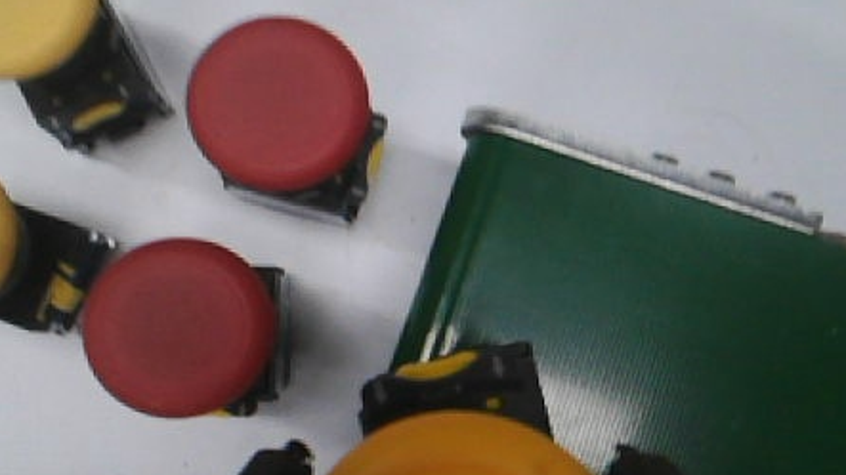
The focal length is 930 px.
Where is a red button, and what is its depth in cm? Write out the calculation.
Pixel: (178, 319)
Edges: (83, 328), (275, 328)
Size in pixels = 275 - 83 = 192 px
Actual size ≈ 3.9 cm
Depth = focal length · actual size / size in pixels = 930 · 3.9 / 192 = 18.9 cm
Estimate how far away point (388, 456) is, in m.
0.113
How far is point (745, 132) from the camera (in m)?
0.281
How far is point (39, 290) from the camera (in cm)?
22.8
